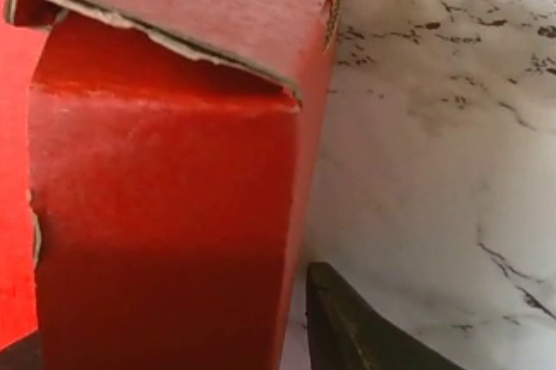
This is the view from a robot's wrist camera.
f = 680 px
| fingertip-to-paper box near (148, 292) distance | 81 mm |
